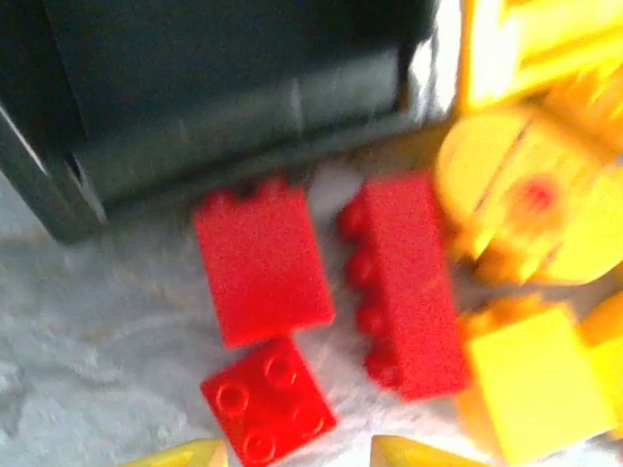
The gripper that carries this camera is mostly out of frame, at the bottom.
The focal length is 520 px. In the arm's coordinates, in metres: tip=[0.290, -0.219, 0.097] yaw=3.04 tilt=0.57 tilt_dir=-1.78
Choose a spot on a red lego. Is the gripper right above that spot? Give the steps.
Red lego: at (266, 403)
Going straight down, the gripper lands at: (283, 414)
Offset right in the picture: about -0.005 m
Offset up in the picture: about 0.002 m
Picture right, in the arm's axes = (cos(yaw), sin(yaw)) = (cos(3.04), sin(3.04)) = (-0.995, 0.101)
Picture up, in the arm's axes = (-sin(yaw), cos(yaw)) = (-0.101, -0.995)
Move = offset right * picture right + offset up * picture up = -0.005 * (-0.995, 0.101) + 0.002 * (-0.101, -0.995) = (0.005, -0.002) m
Goal = tip + move = (0.290, -0.219) + (0.005, -0.002) = (0.295, -0.221) m
Distance to move = sqrt(0.005^2 + (-0.002)^2) = 0.005 m
Lined up (within 0.02 m)? 0.005 < 0.02, so yes
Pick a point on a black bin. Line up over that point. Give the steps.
Black bin: at (120, 80)
Going straight down, the gripper lands at: (283, 414)
Offset right in the picture: about -0.055 m
Offset up in the picture: about 0.110 m
Picture right, in the arm's axes = (cos(yaw), sin(yaw)) = (cos(3.04), sin(3.04)) = (-0.995, 0.101)
Picture up, in the arm's axes = (-sin(yaw), cos(yaw)) = (-0.101, -0.995)
Move = offset right * picture right + offset up * picture up = -0.055 * (-0.995, 0.101) + 0.110 * (-0.101, -0.995) = (0.044, -0.115) m
Goal = tip + move = (0.290, -0.219) + (0.044, -0.115) = (0.334, -0.334) m
Distance to move = sqrt(0.044^2 + (-0.115)^2) = 0.123 m
Lined up before moving (within 0.02 m)? 0.123 >= 0.02, so no
